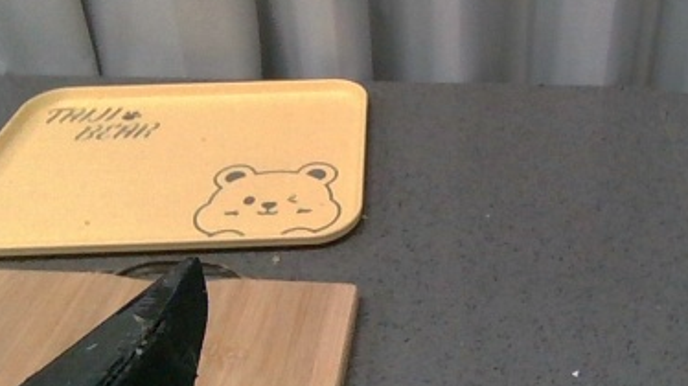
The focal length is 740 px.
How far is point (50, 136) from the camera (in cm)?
64.4
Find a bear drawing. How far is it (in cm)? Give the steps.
Location: (256, 204)
Endpoints: (202, 204), (333, 198)
Apparent size = √((333 - 202)² + (204 - 198)²) = 131 px
Actual size ≈ 10.0 cm
Distance from the camera = focal length · actual size / apparent size = 740 · 10.0 / 131 = 56.5 cm
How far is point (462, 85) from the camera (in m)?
0.727
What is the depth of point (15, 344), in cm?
42.6
